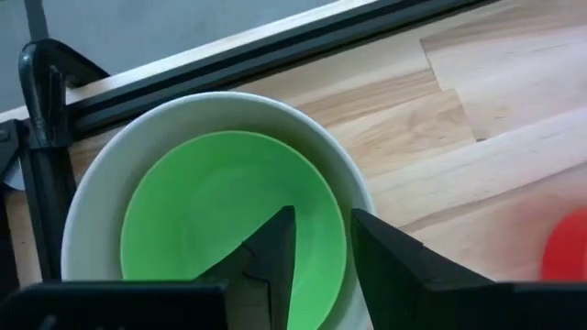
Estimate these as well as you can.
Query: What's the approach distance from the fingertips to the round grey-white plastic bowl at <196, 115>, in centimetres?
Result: Approx. 5.8 centimetres.
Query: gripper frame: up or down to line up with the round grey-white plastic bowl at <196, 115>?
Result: Move the gripper up.
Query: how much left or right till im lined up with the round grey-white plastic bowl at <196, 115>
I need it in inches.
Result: From here, 2.4 inches to the left.
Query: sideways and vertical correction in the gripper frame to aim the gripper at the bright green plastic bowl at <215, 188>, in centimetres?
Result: It's 6.5 centimetres to the left and 2.6 centimetres down.
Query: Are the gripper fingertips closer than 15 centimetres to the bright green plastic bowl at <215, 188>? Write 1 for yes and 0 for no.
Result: 1
